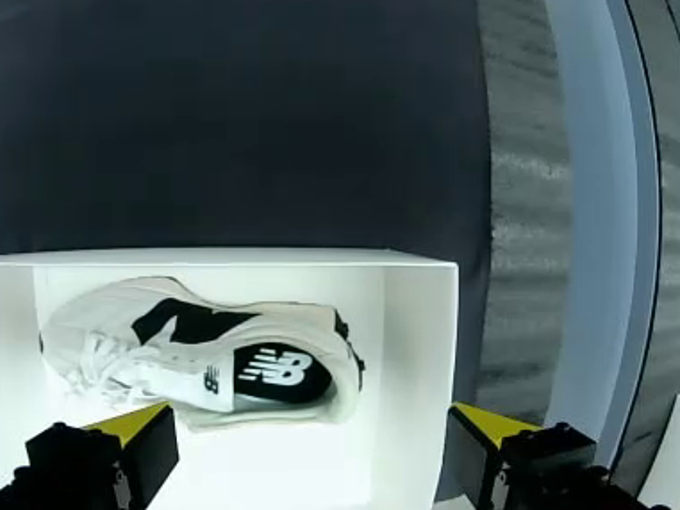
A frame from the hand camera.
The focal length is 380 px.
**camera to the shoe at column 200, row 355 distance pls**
~24.9 cm

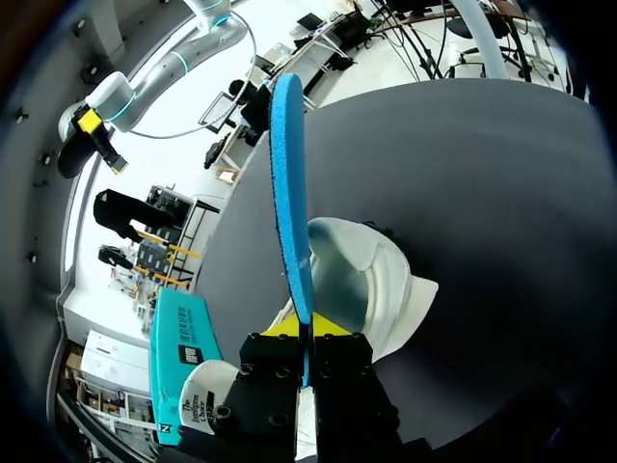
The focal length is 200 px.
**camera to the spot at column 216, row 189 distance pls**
~276.9 cm

